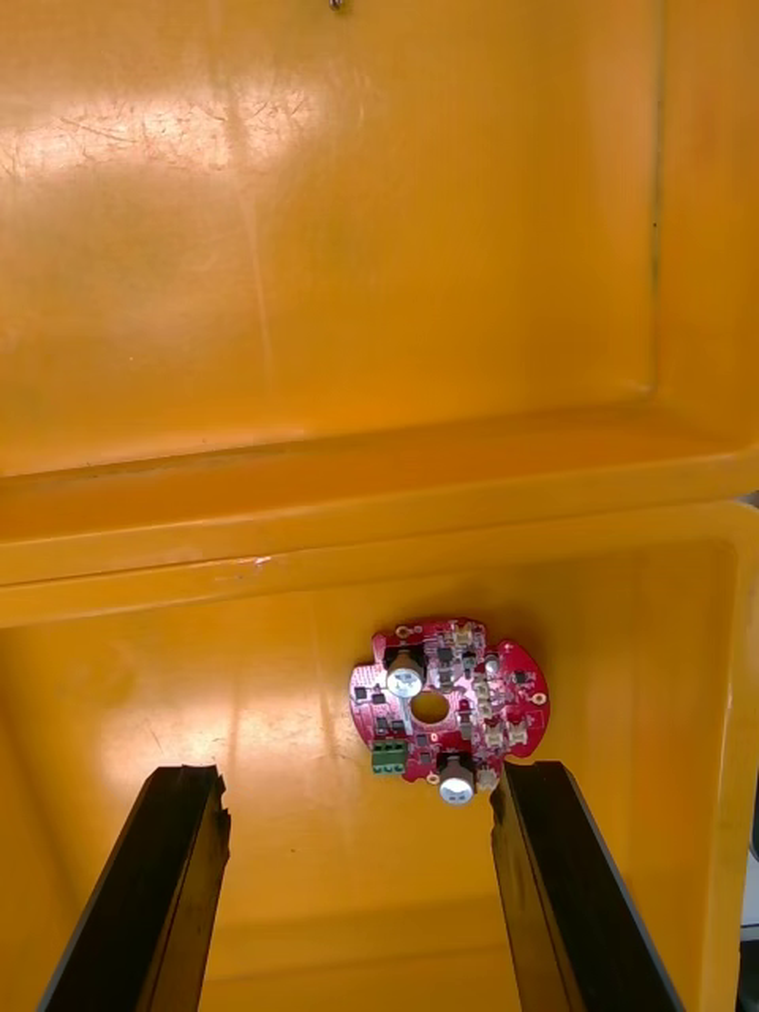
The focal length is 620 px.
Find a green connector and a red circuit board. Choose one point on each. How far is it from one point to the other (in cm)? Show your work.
Green connector: pixel (383, 756), depth ≈ 29.0 cm
Red circuit board: pixel (490, 701), depth ≈ 28.0 cm
Gap in the image plane ≈ 5.6 cm
Depth gap = 29.0 - 28.0 = 1.0 cm
Total distance = √(gap in the image plane² + depth gap²) = √(5.6² + 1.0²) = 5.7 cm
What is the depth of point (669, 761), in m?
0.271
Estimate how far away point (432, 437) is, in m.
0.247
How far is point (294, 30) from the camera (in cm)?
20.8
